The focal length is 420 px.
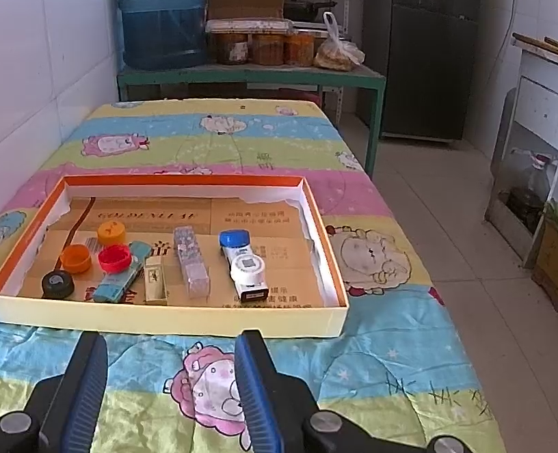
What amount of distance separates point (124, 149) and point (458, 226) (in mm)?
1372

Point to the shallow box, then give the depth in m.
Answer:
(165, 319), 0.309 m

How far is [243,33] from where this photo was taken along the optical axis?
3.889ft

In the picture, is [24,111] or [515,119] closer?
[24,111]

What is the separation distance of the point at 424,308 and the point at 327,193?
22.6 cm

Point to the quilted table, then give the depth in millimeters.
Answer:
[178, 447], 240 millimeters

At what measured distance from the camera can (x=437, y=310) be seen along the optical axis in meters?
0.379

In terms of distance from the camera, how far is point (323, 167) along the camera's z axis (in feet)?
2.060

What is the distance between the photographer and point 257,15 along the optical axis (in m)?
1.227

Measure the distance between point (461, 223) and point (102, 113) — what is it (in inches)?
55.06

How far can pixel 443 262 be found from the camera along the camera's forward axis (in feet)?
4.528

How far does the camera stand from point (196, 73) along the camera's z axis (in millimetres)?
1150

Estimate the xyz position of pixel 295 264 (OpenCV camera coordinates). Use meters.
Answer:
(0.017, 0.037, 0.415)

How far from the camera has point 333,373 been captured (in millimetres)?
309

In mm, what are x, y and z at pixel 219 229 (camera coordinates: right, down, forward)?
(-65, 4, 451)

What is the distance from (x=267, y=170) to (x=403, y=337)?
0.336 meters

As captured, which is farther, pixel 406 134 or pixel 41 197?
pixel 406 134

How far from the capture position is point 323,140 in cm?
73.2

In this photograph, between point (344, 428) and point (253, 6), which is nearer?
point (344, 428)
